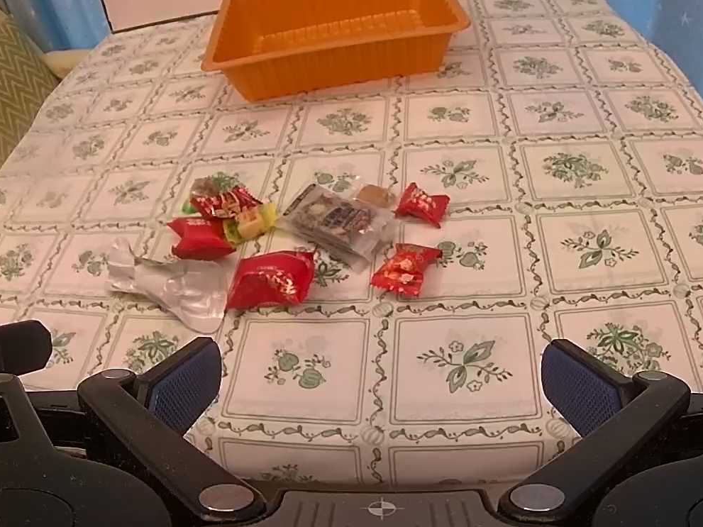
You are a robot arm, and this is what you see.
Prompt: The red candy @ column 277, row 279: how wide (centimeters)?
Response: 3.5 cm

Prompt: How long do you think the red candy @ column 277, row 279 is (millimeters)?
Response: 55 mm

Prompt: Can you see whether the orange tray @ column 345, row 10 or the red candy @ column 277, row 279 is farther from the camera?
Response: the orange tray

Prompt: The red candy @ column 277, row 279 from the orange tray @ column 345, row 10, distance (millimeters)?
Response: 447 mm

